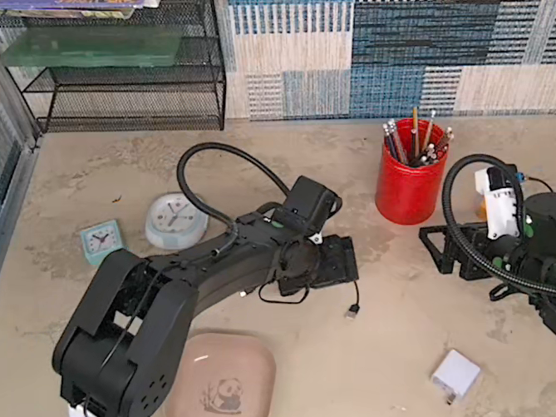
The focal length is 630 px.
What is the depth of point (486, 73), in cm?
120.1
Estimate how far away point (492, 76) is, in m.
1.205
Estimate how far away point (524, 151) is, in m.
1.202
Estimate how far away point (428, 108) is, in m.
1.261
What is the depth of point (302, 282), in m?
0.860
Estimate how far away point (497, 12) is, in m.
1.099
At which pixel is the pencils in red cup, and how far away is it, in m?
(415, 148), 1.036 m
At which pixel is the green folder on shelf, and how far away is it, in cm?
(33, 46), 101.5 cm
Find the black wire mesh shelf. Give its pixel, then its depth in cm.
(162, 62), 96.2 cm
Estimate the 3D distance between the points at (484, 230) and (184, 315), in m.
0.419
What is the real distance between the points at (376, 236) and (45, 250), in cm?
55.6
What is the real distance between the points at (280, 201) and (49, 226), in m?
0.514
